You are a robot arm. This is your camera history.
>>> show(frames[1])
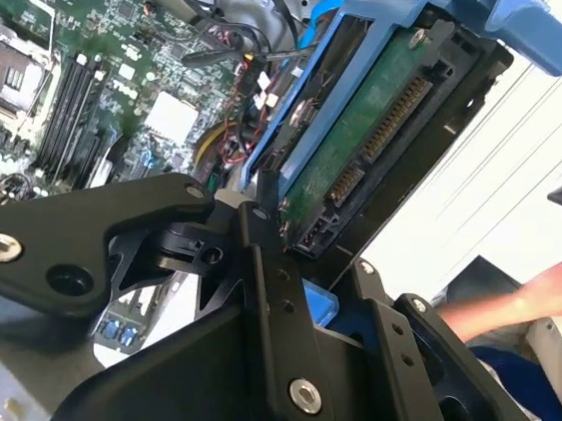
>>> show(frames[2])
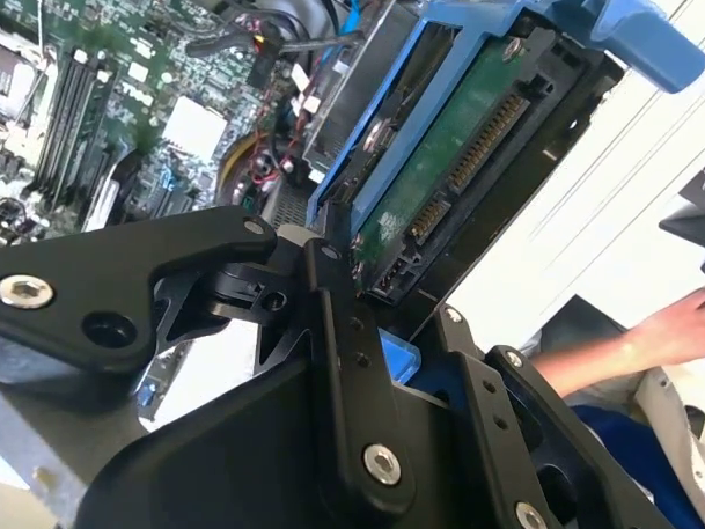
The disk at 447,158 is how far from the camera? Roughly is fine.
~4 in
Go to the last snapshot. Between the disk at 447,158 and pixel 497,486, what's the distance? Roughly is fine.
~3 in
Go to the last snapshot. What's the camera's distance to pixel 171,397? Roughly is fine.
~15 in
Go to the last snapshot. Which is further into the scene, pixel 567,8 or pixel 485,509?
pixel 567,8
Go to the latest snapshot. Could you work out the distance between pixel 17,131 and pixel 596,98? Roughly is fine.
~19 in
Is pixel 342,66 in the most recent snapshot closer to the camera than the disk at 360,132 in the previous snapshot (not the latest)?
no
